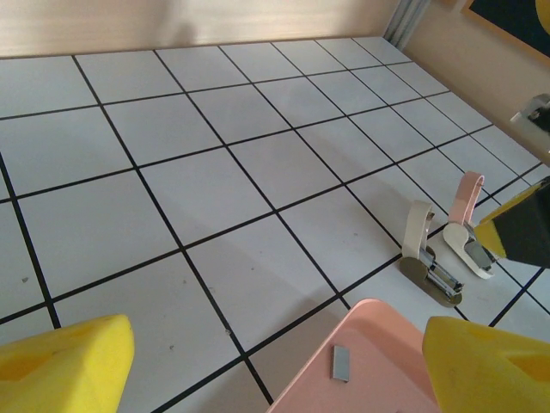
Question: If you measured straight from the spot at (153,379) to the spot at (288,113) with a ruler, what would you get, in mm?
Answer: 344 mm

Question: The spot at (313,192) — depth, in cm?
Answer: 37.0 cm

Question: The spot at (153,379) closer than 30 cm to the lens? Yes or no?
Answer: yes

